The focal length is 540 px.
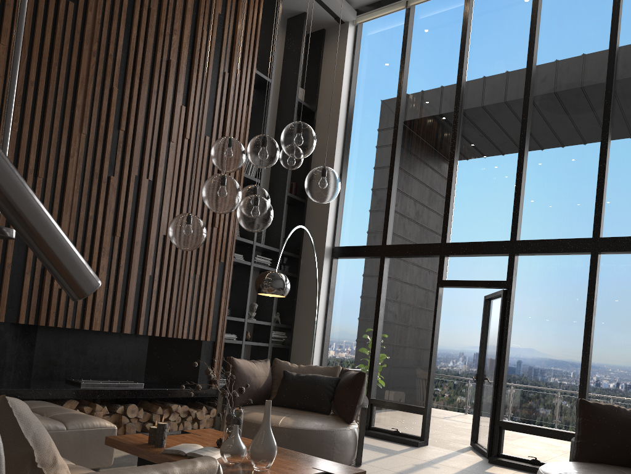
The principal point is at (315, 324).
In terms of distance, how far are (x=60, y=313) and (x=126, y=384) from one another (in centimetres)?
107

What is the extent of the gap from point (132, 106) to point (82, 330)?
7.65 feet

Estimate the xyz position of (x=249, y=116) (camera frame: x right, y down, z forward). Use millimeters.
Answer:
(-817, -2562, 6653)

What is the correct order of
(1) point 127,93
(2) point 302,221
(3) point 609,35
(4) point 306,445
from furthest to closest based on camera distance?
1. (2) point 302,221
2. (3) point 609,35
3. (1) point 127,93
4. (4) point 306,445

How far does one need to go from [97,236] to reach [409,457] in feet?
12.8

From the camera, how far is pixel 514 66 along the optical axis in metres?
6.47

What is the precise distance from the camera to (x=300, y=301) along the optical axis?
7.81 metres

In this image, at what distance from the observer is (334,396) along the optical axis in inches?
214

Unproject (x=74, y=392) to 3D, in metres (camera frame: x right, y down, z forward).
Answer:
(-2.21, 0.62, 4.95)

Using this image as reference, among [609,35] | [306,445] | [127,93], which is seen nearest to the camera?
[306,445]

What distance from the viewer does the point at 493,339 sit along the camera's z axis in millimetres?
6627

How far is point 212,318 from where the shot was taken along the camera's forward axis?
20.9 feet

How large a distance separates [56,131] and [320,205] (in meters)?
3.76

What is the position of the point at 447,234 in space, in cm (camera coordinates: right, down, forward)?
(163, -111, 668)

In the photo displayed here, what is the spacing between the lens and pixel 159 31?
5.58 metres

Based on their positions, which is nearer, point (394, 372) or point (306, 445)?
point (306, 445)

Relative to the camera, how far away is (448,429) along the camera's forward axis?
8462 mm

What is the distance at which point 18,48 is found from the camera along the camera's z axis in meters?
0.46

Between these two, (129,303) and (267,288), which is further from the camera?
(129,303)

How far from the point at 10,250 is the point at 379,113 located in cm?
517

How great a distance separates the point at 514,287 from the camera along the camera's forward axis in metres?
6.19

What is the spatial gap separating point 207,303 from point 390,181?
2.98 meters

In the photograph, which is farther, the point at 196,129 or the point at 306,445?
the point at 196,129
